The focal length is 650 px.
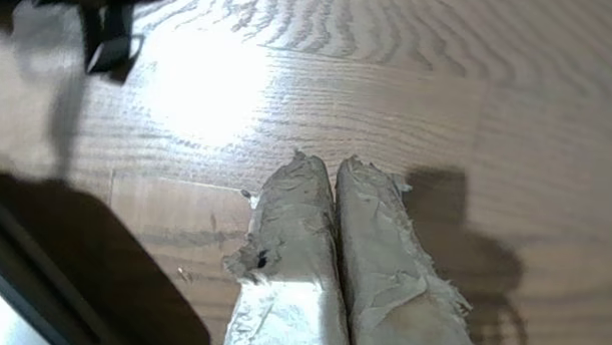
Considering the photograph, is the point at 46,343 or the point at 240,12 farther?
the point at 240,12

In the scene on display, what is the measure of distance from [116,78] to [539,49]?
1.282ft

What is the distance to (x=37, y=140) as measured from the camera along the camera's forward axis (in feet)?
2.005

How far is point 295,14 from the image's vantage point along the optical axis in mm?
605

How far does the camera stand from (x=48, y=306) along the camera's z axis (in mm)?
390

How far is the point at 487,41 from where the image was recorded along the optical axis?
0.608 metres

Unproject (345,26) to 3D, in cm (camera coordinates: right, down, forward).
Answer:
(3.4, -13.2, 60.7)

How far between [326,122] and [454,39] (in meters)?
0.139

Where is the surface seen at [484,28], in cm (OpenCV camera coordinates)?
(16.1, -12.9, 60.8)

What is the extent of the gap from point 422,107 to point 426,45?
5.6 centimetres

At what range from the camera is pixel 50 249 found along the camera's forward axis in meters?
0.621

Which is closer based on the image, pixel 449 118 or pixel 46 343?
pixel 46 343

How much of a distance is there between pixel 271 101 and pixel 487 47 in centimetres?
20.3

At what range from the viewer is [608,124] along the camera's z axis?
614mm

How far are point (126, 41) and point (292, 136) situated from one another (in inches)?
6.95

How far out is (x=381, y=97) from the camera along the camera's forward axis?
611 mm

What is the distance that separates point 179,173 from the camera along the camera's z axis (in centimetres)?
61.5

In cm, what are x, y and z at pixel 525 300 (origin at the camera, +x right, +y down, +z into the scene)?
(21.2, 12.5, 63.1)

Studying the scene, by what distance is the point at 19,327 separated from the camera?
36.7 cm

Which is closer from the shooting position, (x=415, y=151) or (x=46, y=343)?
(x=46, y=343)

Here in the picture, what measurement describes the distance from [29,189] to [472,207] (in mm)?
426
